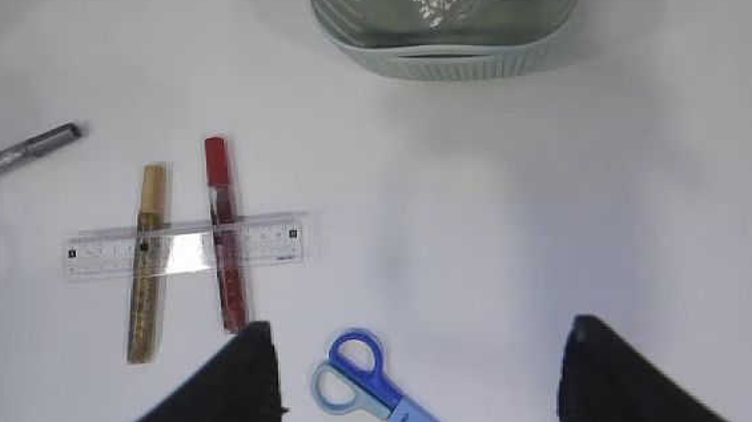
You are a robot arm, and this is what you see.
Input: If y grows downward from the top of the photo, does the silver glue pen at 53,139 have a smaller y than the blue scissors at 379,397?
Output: Yes.
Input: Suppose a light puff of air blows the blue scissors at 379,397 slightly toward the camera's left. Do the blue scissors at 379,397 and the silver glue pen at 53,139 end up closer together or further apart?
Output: Closer together.
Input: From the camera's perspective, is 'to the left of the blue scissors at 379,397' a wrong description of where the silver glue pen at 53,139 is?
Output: No.
